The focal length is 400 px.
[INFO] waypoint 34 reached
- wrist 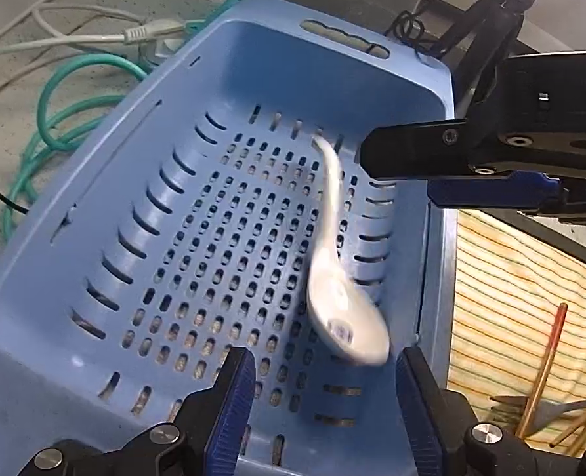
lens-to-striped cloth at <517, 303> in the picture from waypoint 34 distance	23.6 centimetres.
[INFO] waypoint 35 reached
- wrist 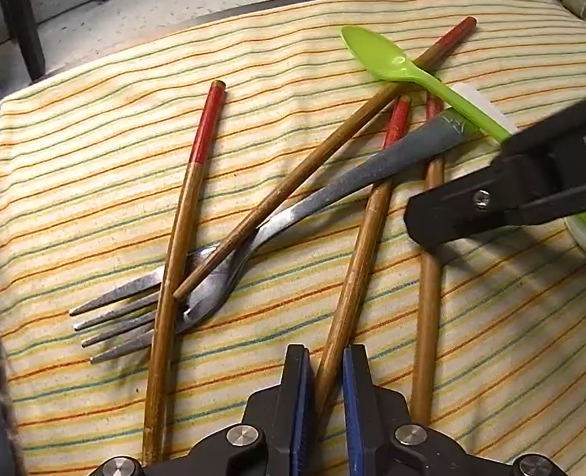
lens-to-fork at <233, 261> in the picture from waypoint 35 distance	13.8 centimetres.
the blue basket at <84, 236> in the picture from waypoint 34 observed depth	18.0 centimetres.
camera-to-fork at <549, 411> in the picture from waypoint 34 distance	19.2 centimetres.
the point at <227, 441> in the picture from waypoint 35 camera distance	7.6 centimetres.
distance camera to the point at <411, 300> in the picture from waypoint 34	19.1 centimetres.
